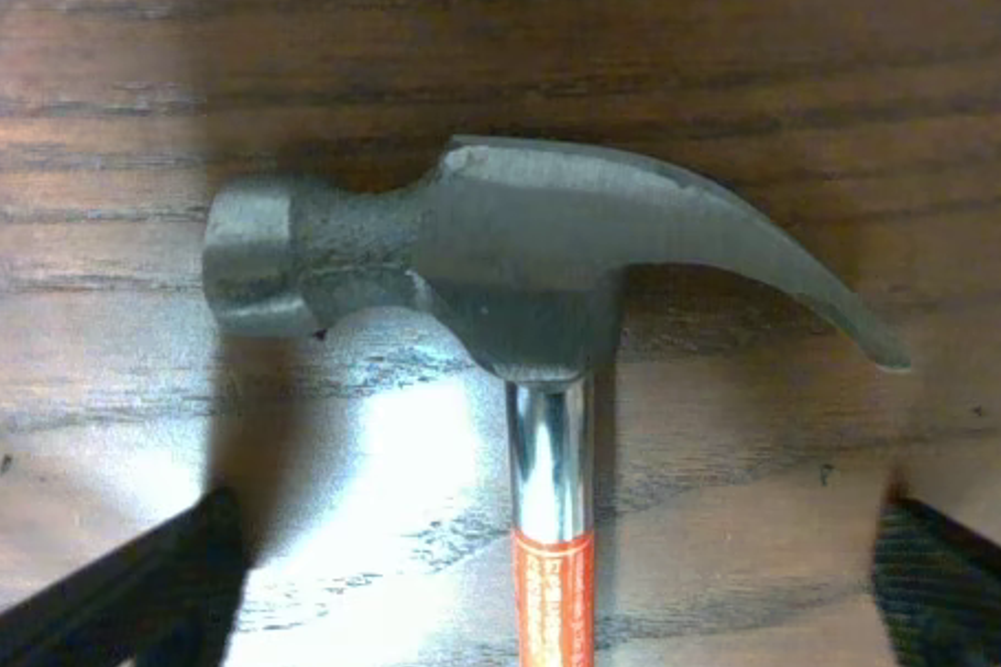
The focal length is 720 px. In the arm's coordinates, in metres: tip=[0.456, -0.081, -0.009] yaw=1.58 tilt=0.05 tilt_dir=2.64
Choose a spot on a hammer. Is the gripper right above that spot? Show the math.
Hammer: pixel (493, 247)
Spot straight below the gripper: (550, 560)
Error right in the image ~ -0.006 m
Error up in the image ~ 0.049 m
Image right, in the arm's axes = (cos(yaw), sin(yaw)) = (cos(1.58), sin(1.58)) = (-0.009, 1.000)
Image up, in the arm's axes = (-sin(yaw), cos(yaw)) = (-1.000, -0.009)
Move = error right * image right + error up * image up = -0.006 * (-0.009, 1.000) + 0.049 * (-1.000, -0.009) = (-0.049, -0.006) m
New position = tip + move = (0.456, -0.081) + (-0.049, -0.006) = (0.407, -0.087) m
Length of the move = sqrt((-0.049)**2 + (-0.006)**2) = 0.049 m
Lined up (within 0.02 m)? 0.049 >= 0.02, so no
